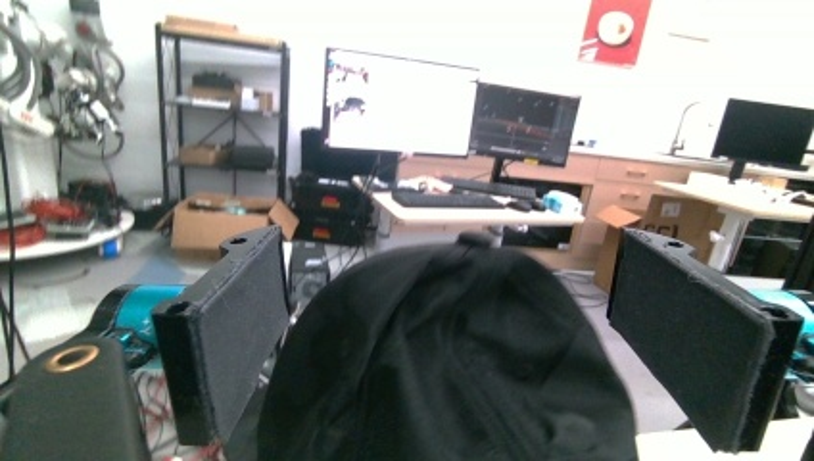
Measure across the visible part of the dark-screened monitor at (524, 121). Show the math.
Real size ≈ 29.1 cm
Endpoints: (518, 159), (529, 90)
Apparent size = √((529 - 518)² + (159 - 90)²) = 70 px
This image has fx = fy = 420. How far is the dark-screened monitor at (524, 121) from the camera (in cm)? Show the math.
Depth = focal length · real size / apparent size = 420 · 29.1 / 70 = 174.6 cm
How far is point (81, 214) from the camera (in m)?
2.176
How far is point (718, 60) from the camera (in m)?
3.137
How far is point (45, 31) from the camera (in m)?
2.153
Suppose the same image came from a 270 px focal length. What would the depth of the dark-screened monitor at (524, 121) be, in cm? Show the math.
Depth = focal length · real size / apparent size = 270 · 29.1 / 70 = 112.2 cm
